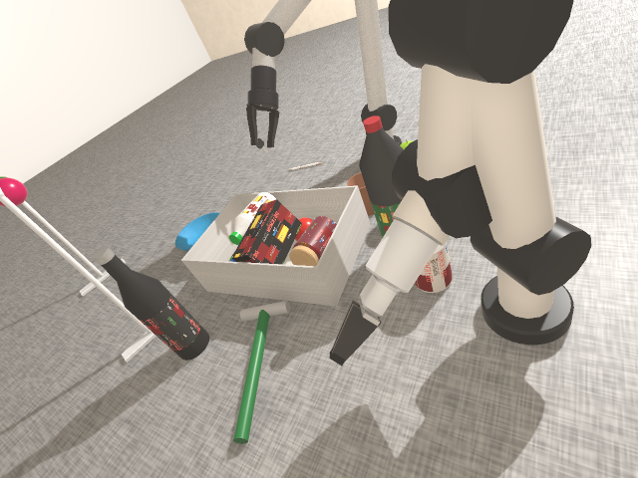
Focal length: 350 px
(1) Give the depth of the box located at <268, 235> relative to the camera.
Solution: 79.7 cm
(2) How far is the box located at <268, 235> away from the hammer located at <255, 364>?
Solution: 27.6 cm
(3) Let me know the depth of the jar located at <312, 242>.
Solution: 74.1 cm
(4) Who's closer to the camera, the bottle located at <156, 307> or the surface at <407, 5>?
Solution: the surface at <407, 5>
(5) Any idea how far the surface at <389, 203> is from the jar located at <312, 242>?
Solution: 17.8 cm
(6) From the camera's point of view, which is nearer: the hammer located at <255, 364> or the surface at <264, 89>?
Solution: the hammer located at <255, 364>
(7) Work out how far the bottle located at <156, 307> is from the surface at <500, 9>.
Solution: 67.9 cm
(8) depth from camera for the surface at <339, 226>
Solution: 75.1 cm
